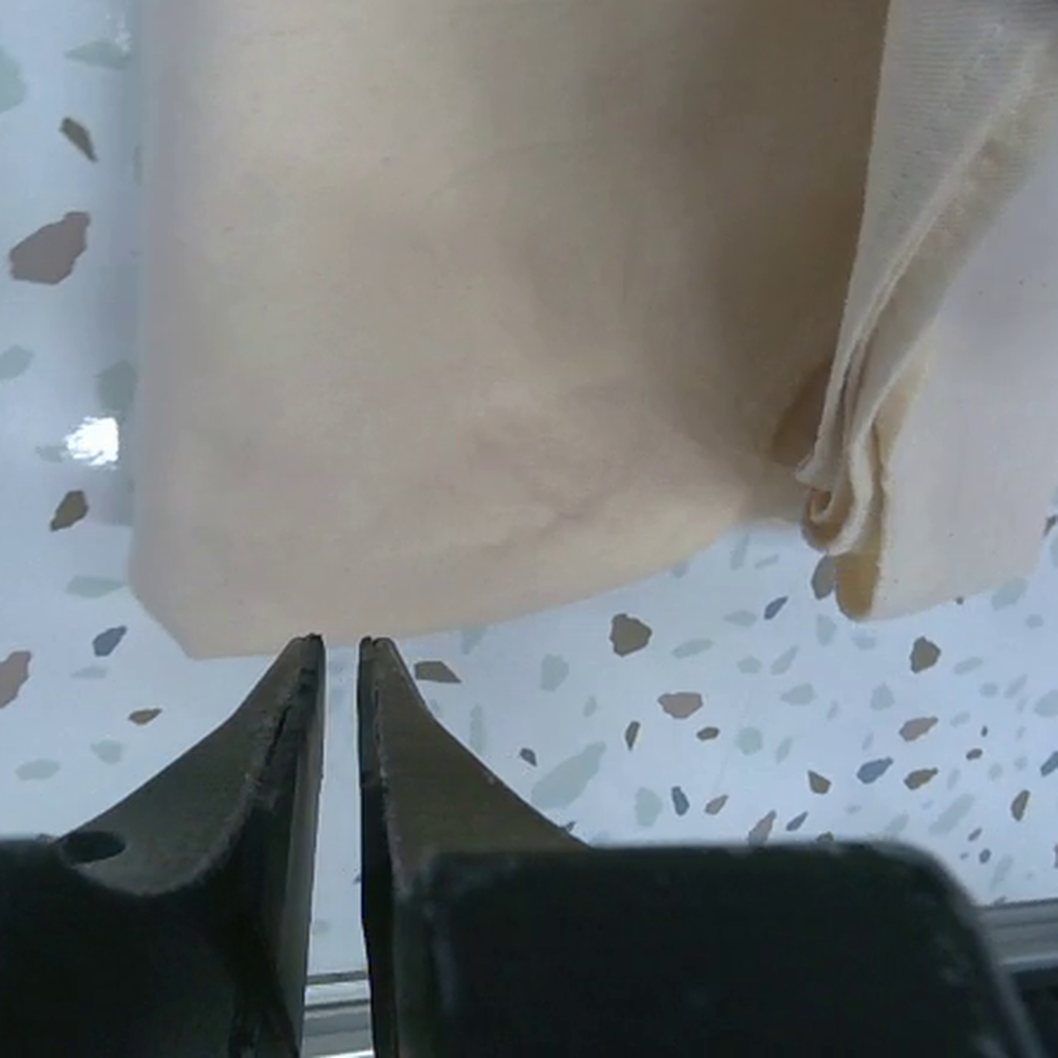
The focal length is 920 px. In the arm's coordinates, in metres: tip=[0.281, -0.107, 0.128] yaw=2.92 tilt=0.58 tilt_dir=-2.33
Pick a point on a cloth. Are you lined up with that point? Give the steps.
Cloth: pixel (534, 244)
Where the gripper would land: (227, 454)
Offset right in the picture ≈ 0.085 m
Offset up in the picture ≈ 0.053 m
Picture right, in the arm's axes = (cos(yaw), sin(yaw)) = (cos(2.92), sin(2.92)) = (-0.976, 0.220)
Picture up, in the arm's axes = (-sin(yaw), cos(yaw)) = (-0.220, -0.976)
Move = offset right × picture right + offset up × picture up = 0.085 × (-0.976, 0.220) + 0.053 × (-0.220, -0.976) = (-0.095, -0.033) m
New position = tip + move = (0.281, -0.107) + (-0.095, -0.033) = (0.186, -0.140) m
Distance to move = √((-0.095)² + (-0.033)²) = 0.101 m
Lined up (within 0.02 m)? 0.101 ≥ 0.02, so no
